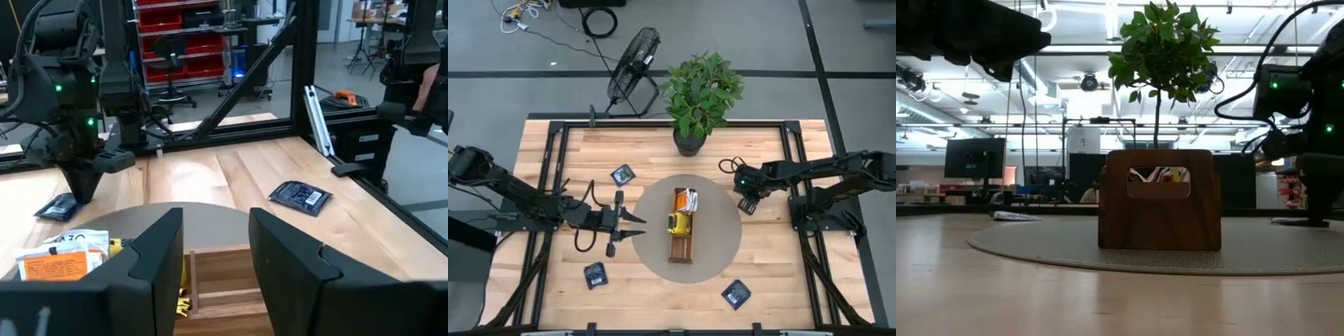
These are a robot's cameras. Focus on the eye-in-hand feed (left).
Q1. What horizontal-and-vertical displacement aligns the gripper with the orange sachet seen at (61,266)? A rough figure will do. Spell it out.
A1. twelve centimetres left and eleven centimetres down

